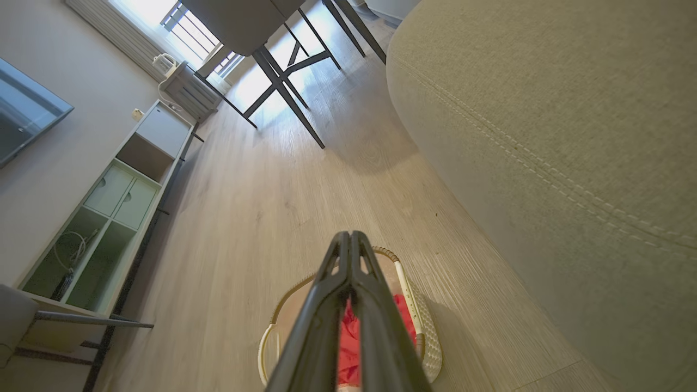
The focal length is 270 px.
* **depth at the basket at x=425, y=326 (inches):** 14.9
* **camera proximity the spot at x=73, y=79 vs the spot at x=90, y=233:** spot at x=90, y=233
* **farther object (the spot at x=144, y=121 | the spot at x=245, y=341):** spot at x=144, y=121
